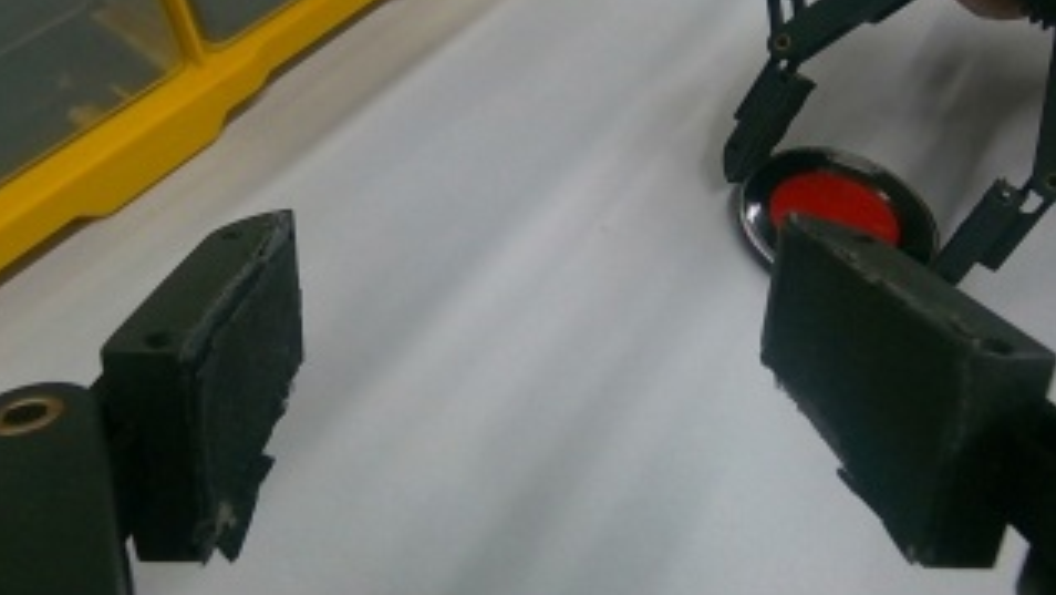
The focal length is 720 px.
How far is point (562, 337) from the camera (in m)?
0.23
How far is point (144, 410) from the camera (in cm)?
6.9
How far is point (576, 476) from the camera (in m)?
0.20
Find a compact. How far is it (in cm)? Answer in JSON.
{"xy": [821, 184], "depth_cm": 24.6}
